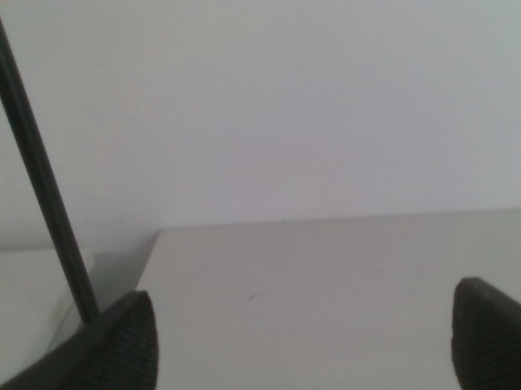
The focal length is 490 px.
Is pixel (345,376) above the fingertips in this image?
No.

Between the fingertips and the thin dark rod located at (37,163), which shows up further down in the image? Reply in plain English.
In the image, the fingertips appear further down.

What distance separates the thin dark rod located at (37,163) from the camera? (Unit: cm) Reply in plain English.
About 41.7 centimetres.

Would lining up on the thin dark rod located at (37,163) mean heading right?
No

